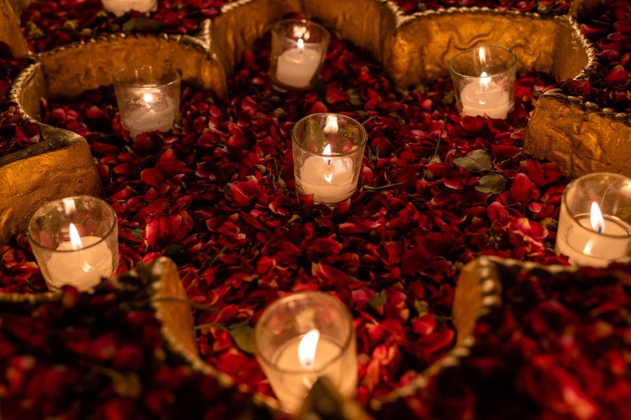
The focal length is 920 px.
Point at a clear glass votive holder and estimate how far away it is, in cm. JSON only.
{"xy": [306, 346], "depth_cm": 52.2}
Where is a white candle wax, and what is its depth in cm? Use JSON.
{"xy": [307, 380], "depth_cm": 49.3}
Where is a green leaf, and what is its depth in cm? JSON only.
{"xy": [475, 161], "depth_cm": 67.9}
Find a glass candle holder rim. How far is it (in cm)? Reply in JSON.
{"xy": [294, 298], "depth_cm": 52.1}
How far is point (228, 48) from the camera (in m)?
0.833
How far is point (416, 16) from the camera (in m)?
0.784
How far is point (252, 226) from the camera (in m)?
0.638
